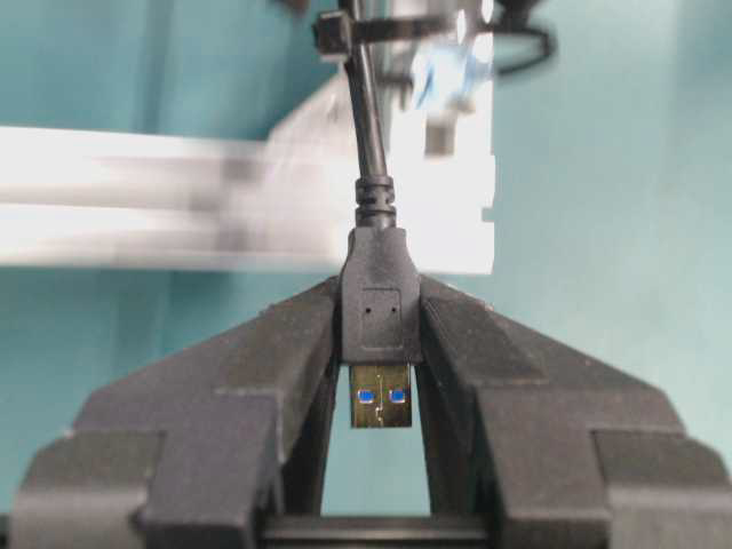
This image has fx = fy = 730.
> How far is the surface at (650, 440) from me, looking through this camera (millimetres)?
Roughly 73 mm from the viewpoint.
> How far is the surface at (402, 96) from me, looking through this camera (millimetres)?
Roughly 189 mm from the viewpoint.
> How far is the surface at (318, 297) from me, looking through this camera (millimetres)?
Roughly 126 mm from the viewpoint.
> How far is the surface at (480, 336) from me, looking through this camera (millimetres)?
Roughly 103 mm from the viewpoint.
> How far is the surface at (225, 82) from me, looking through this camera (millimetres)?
Roughly 207 mm from the viewpoint.
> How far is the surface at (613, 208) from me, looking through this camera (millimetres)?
Roughly 236 mm from the viewpoint.
